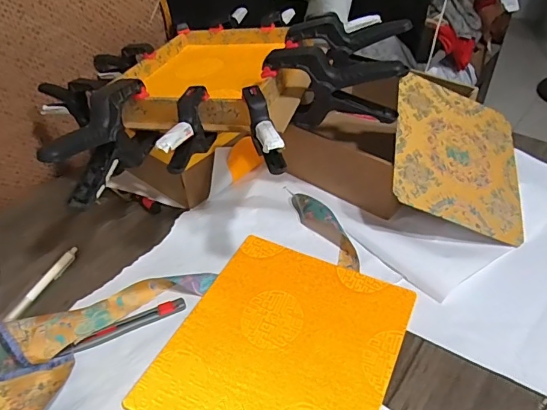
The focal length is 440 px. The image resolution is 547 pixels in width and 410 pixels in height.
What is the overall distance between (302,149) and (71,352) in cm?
38.8

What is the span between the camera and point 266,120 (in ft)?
1.465

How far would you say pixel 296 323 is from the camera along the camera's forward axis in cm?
48.5

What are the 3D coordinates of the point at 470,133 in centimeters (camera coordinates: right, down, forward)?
(27.7, -10.1, 61.3)

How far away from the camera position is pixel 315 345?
46.6cm

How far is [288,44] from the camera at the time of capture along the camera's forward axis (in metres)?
0.599

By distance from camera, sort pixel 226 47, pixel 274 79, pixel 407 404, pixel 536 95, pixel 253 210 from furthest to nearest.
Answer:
pixel 536 95 > pixel 226 47 > pixel 253 210 > pixel 274 79 > pixel 407 404

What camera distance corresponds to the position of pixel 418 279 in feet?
1.694

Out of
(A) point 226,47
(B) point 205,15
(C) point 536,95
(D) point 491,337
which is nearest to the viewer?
(D) point 491,337

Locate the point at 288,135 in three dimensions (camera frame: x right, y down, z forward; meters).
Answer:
(0.021, -0.101, 0.635)

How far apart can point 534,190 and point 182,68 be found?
53.4 cm

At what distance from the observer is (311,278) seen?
20.96 inches

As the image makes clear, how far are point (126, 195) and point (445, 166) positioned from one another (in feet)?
1.480

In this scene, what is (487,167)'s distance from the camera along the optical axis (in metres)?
0.593

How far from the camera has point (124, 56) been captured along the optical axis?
670 millimetres

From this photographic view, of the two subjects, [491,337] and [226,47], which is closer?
[491,337]

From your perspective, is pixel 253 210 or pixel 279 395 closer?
pixel 279 395

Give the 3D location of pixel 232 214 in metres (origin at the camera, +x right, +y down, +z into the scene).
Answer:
(-0.057, 0.013, 0.607)

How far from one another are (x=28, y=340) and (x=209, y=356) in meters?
0.189

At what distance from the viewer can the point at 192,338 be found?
1.579 feet

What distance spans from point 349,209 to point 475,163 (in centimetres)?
17.6

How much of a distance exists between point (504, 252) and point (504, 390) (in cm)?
18.0

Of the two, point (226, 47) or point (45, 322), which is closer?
point (45, 322)
